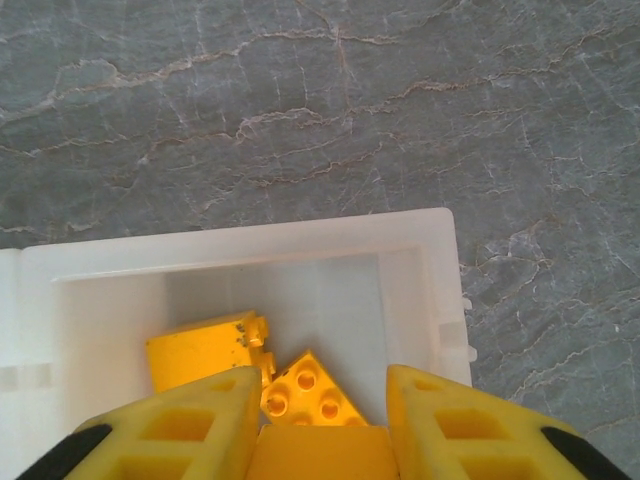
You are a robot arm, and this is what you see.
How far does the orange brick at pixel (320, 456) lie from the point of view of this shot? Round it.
The camera is 3 in from the orange brick at pixel (320, 456).
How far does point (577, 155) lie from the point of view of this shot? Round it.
The camera is 7 in from point (577, 155).
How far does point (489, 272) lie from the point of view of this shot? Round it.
The camera is 7 in from point (489, 272).
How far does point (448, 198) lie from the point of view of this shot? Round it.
The camera is 7 in from point (448, 198).
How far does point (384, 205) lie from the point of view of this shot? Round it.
The camera is 7 in from point (384, 205).
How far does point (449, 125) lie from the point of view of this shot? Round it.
The camera is 7 in from point (449, 125).
